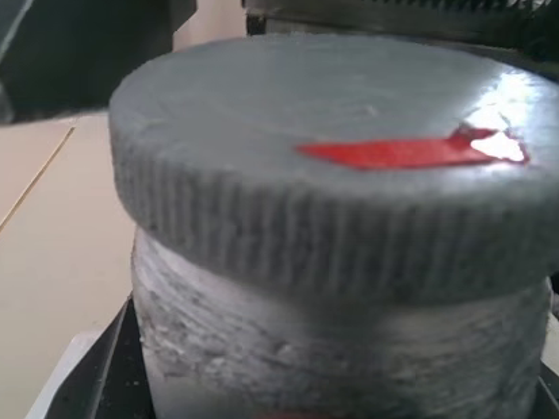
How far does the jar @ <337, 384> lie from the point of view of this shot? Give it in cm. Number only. 5.2
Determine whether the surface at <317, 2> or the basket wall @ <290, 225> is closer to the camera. not in this picture
